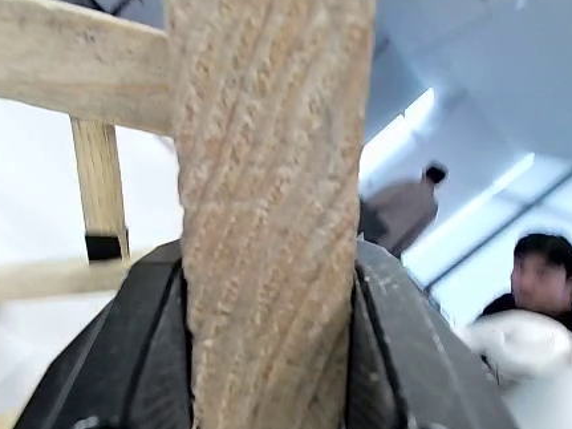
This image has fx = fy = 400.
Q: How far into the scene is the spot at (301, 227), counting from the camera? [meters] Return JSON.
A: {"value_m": 0.07}
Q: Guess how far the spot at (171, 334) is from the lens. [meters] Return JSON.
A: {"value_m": 0.06}
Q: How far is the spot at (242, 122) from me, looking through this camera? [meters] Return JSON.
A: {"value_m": 0.07}
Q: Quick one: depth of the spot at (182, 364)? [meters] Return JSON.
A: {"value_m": 0.07}
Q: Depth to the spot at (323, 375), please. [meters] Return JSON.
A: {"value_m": 0.07}
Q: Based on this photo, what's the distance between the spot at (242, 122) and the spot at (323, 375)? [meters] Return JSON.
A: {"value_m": 0.05}
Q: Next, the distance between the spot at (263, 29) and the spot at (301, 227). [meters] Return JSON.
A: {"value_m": 0.03}
